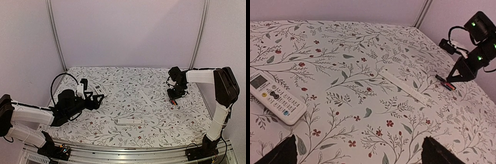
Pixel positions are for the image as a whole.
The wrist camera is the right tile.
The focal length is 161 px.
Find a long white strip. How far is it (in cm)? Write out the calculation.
Position in the image: (405, 86)
Endpoints: (381, 70), (427, 102)
Size in pixels = √((427 − 381)² + (102 − 70)²) = 56 px
Actual size ≈ 14.9 cm
Depth = focal length × actual size ÷ size in pixels = 161 × 14.9 ÷ 56 = 42.8 cm
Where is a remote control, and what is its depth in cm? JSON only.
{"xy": [275, 98], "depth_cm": 24.2}
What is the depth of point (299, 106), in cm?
24.9
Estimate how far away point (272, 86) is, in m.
0.26
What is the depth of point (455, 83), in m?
0.51
